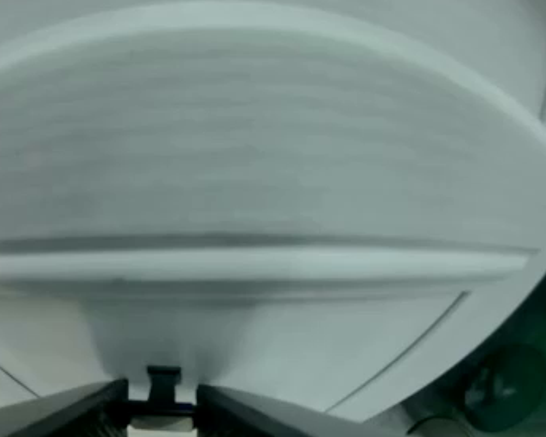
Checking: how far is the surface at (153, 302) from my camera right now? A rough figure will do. 74 millimeters
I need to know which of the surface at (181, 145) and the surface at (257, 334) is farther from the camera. the surface at (257, 334)
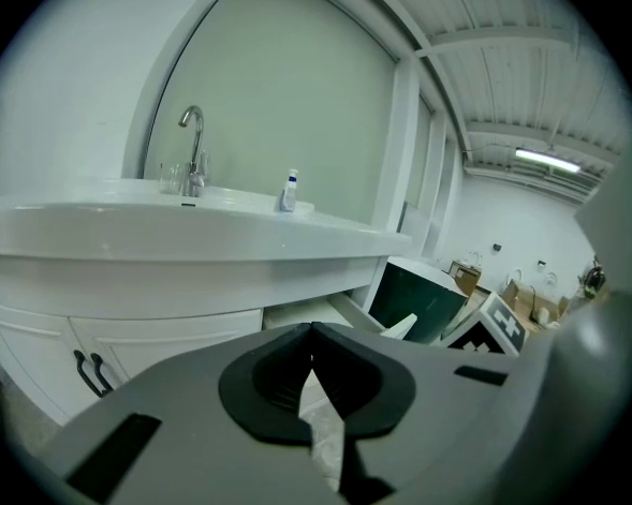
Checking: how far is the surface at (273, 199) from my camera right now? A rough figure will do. 615 millimeters
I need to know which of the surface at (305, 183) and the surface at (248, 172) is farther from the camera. the surface at (305, 183)
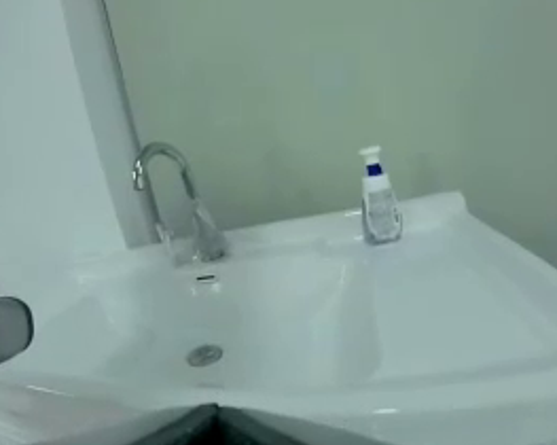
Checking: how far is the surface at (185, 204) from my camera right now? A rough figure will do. 853 millimeters
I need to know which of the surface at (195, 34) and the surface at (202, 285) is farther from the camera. the surface at (195, 34)
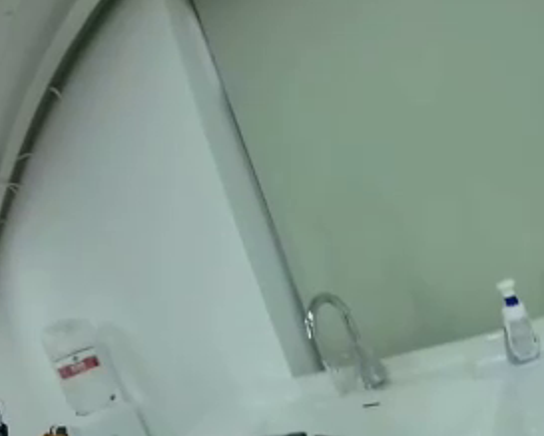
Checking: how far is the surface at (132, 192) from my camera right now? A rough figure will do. 1168 millimeters
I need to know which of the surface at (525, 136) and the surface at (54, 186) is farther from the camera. the surface at (54, 186)
